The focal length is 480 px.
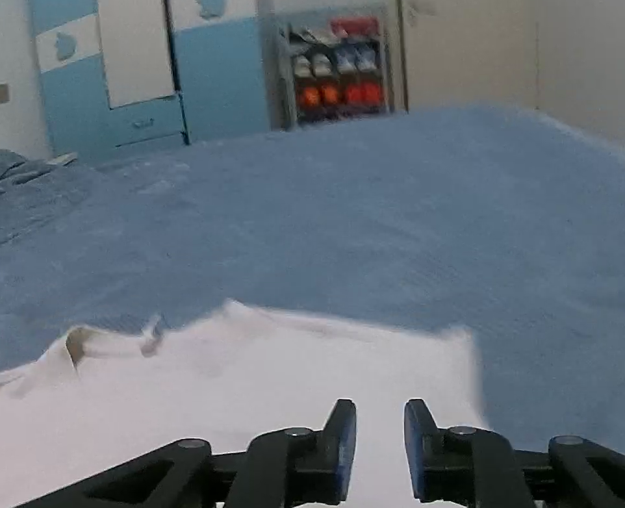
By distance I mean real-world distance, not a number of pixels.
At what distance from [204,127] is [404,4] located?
127.8 cm

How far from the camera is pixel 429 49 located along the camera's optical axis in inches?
99.23

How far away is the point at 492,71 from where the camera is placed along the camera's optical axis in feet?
8.408

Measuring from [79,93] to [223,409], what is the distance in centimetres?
238.1

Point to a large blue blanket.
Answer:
(574,251)

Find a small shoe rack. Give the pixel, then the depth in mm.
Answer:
(337, 69), 2525 mm

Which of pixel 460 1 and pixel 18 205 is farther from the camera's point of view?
pixel 460 1

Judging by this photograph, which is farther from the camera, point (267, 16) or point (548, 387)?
point (267, 16)

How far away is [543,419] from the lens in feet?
0.692

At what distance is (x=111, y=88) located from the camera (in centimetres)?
215.5

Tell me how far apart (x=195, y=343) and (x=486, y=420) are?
20.9 centimetres

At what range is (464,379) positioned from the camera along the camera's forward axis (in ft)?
0.833

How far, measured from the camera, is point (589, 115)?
81.64 inches

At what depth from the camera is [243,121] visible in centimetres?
228.0

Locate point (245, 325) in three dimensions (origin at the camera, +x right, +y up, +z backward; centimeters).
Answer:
(-4.9, -5.0, -34.2)

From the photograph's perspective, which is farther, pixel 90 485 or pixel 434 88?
pixel 434 88

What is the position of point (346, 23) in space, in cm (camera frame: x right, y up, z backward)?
(14.9, 126.5, -243.6)

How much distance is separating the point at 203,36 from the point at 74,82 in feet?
2.298

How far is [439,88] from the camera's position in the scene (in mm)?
2608
